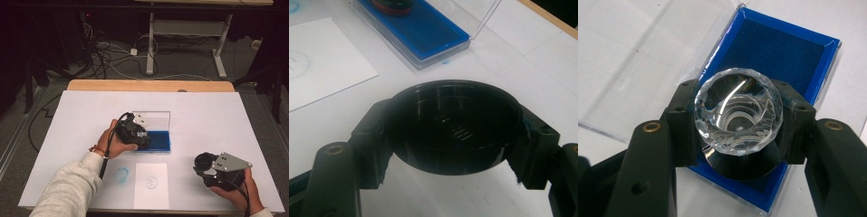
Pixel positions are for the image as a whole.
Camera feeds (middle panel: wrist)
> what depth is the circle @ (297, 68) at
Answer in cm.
18 centimeters
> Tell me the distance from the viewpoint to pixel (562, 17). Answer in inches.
57 inches
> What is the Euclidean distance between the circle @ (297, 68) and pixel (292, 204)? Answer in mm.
157 millimeters
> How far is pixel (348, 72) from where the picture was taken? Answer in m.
0.19 meters
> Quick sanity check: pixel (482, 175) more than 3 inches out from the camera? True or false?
true
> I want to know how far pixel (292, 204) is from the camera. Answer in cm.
6 centimeters
